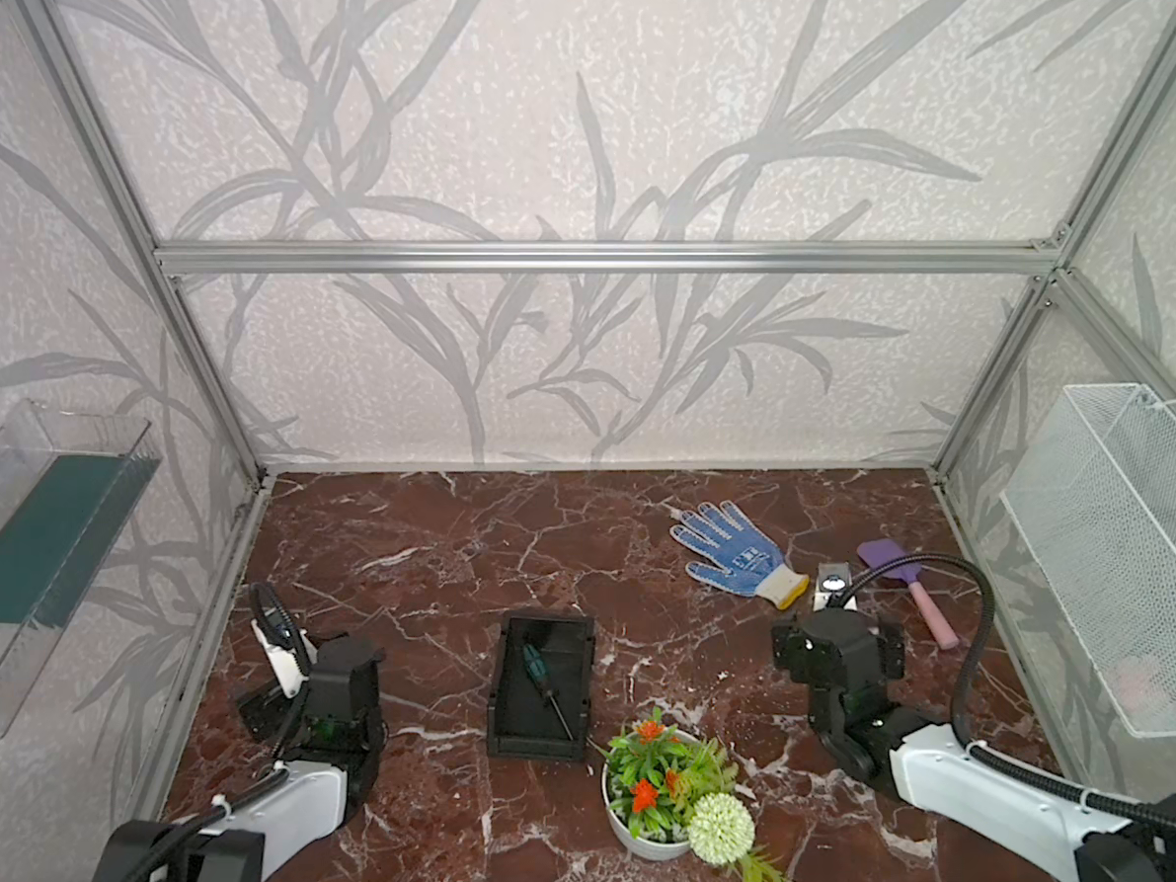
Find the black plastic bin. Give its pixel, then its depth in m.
(540, 701), 0.960 m
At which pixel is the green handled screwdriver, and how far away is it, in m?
(531, 658), 0.978 m
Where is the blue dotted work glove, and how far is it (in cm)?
(744, 564), 110.7 cm
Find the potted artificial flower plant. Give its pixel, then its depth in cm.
(672, 790), 70.1 cm
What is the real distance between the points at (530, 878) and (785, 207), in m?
0.88
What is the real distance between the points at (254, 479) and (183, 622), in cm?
29.3
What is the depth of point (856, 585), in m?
0.75
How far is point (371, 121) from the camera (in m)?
0.85
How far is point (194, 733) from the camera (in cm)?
93.7
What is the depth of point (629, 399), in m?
1.18
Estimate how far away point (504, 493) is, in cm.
121.2
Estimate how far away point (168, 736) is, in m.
0.98
